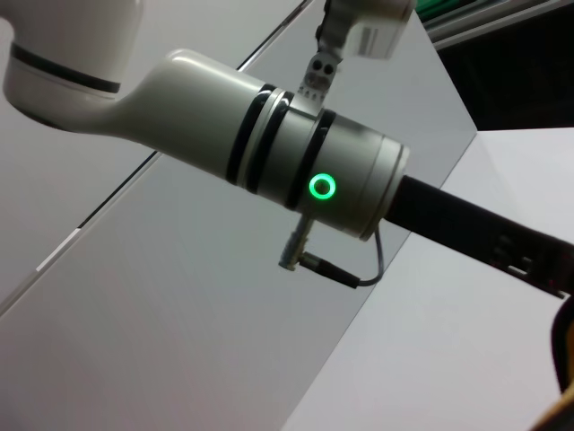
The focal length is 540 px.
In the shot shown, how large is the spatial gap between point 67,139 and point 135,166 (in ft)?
0.256

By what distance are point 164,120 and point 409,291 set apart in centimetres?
57.1

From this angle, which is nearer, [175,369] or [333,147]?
[333,147]

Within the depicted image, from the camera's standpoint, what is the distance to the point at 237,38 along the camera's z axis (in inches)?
27.22

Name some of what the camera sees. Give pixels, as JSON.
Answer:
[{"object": "green ring light", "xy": [322, 188]}]

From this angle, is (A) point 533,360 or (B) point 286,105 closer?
(B) point 286,105

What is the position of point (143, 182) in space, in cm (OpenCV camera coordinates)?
(-17.3, -3.9, 63.1)

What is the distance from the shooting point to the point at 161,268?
0.648 metres

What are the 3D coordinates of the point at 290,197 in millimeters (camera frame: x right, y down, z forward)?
(-2, -10, 288)

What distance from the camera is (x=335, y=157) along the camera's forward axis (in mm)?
281

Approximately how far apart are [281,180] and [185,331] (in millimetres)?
438

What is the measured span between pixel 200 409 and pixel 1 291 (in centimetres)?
28.2

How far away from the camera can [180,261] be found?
663mm

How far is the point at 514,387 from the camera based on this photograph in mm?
564

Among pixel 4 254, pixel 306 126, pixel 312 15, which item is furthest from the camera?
pixel 312 15

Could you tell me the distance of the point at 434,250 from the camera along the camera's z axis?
2.649 ft

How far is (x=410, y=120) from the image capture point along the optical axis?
897 millimetres

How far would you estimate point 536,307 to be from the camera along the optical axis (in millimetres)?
621
